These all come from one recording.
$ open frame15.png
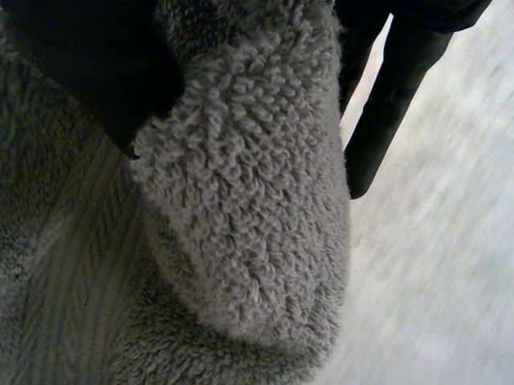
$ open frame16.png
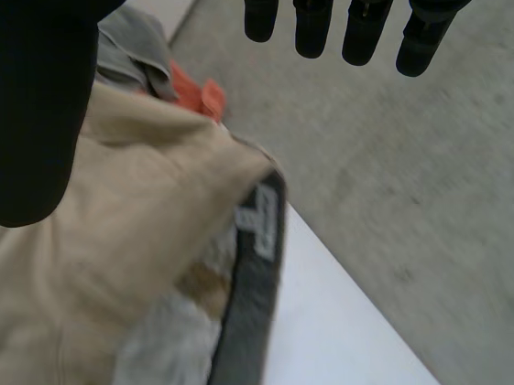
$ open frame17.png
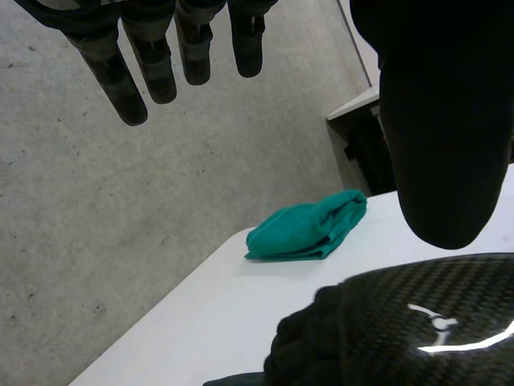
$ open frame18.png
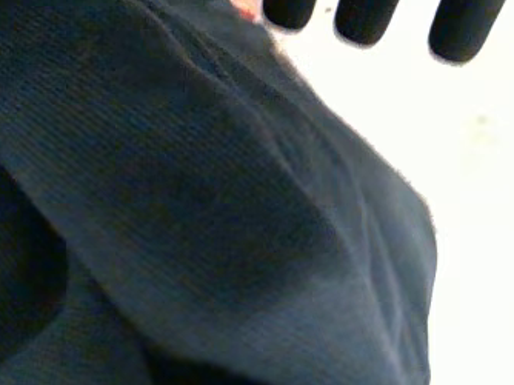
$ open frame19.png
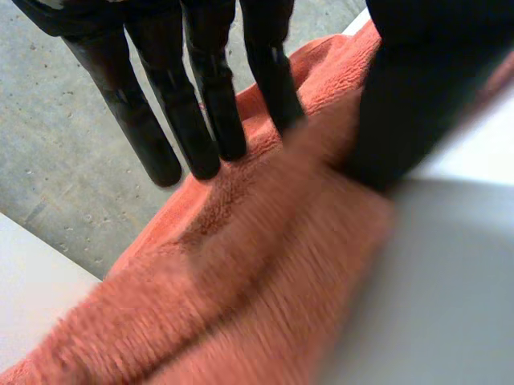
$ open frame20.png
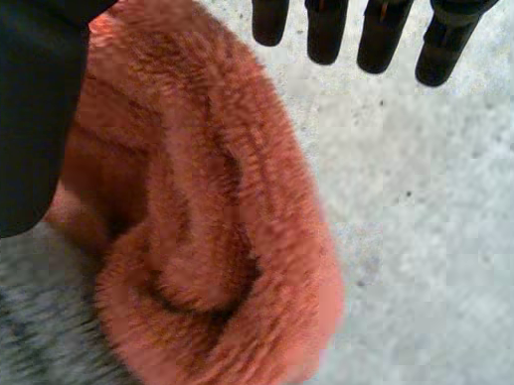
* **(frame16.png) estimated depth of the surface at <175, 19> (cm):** 88.8
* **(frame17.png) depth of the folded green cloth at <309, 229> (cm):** 54.0
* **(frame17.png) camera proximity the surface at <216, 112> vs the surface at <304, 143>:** surface at <216, 112>
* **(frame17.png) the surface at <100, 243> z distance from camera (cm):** 64.9
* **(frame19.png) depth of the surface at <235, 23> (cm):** 44.8
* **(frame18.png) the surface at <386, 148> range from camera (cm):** 69.7
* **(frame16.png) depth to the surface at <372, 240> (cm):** 62.1
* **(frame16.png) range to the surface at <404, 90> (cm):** 60.3
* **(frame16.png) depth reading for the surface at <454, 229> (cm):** 55.3
